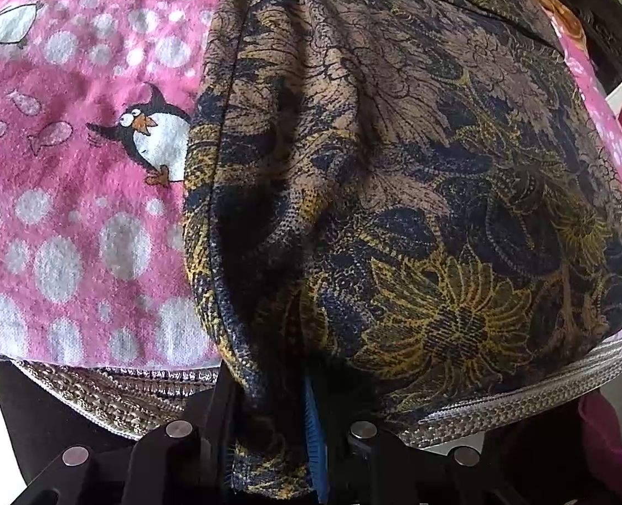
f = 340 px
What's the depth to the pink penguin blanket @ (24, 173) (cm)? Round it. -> 9
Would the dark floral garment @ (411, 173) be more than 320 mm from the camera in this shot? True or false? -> false
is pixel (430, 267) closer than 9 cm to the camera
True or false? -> false
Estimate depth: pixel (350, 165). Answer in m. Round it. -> 0.14
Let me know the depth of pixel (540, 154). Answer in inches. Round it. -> 9
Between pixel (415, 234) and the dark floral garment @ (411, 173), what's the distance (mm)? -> 33
